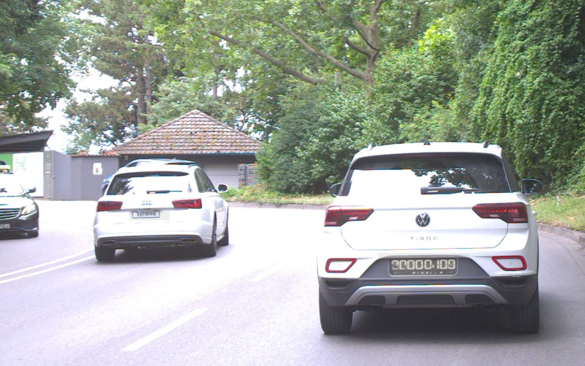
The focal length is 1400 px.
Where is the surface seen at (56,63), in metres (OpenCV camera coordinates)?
(-9.90, -4.96, 58.51)

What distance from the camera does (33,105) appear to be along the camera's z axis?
228 ft

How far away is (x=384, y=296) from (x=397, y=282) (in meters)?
0.15

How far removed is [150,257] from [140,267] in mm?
2179

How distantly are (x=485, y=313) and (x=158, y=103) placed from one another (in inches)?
2517

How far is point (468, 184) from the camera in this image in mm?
10386

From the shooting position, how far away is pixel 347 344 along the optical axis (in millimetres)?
10881

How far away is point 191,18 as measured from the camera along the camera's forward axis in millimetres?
47440

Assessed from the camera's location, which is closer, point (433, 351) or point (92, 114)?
point (433, 351)

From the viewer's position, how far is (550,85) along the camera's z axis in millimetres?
29341

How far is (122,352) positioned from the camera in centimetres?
1082

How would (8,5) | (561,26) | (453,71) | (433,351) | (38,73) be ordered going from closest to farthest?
(433,351)
(8,5)
(561,26)
(453,71)
(38,73)

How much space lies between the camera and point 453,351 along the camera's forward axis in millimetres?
10461

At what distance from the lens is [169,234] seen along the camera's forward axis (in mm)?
20161

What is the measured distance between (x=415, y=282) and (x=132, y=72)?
6181 cm

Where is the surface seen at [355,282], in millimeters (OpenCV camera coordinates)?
(464, 726, 10320)

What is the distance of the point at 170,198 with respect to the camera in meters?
20.3

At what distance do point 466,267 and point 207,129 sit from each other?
50420mm

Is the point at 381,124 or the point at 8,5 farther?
the point at 381,124

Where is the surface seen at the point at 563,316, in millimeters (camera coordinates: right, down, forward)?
(2429, 1188, 12566)

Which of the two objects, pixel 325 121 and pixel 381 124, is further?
pixel 325 121

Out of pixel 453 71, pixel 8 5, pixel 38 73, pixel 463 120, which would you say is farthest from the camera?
pixel 38 73

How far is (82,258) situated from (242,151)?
35685 mm
